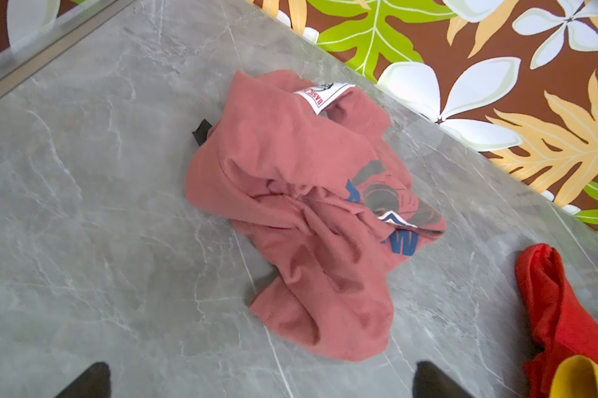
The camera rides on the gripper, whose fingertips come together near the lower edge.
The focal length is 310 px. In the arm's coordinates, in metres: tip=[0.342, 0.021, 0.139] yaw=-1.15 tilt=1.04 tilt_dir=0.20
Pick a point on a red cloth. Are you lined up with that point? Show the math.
Red cloth: at (567, 333)
Where the gripper would land if it went straight down: (186, 394)
Error right in the picture ≈ 0.340 m
Error up in the picture ≈ 0.045 m
Picture right, in the arm's axes = (cos(yaw), sin(yaw)) = (cos(-1.15), sin(-1.15)) = (0.408, -0.913)
Picture up, in the arm's axes = (-sin(yaw), cos(yaw)) = (0.913, 0.408)
Move = error right × picture right + error up × picture up = 0.340 × (0.408, -0.913) + 0.045 × (0.913, 0.408) = (0.180, -0.292) m
Goal = tip + move = (0.342, 0.021) + (0.180, -0.292) = (0.522, -0.271) m
Distance to move = √(0.180² + (-0.292)²) = 0.343 m
Lined up (within 0.02 m)? 0.343 ≥ 0.02, so no
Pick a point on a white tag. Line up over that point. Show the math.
White tag: at (321, 94)
Where the gripper would land if it went straight down: (186, 394)
Error right in the picture ≈ 0.065 m
Error up in the picture ≈ 0.185 m
Picture right, in the arm's axes = (cos(yaw), sin(yaw)) = (cos(-1.15), sin(-1.15)) = (0.408, -0.913)
Picture up, in the arm's axes = (-sin(yaw), cos(yaw)) = (0.913, 0.408)
Move = error right × picture right + error up × picture up = 0.065 × (0.408, -0.913) + 0.185 × (0.913, 0.408) = (0.195, 0.016) m
Goal = tip + move = (0.342, 0.021) + (0.195, 0.016) = (0.537, 0.037) m
Distance to move = √(0.195² + 0.016²) = 0.196 m
Lined up before moving (within 0.02 m)? 0.196 ≥ 0.02, so no
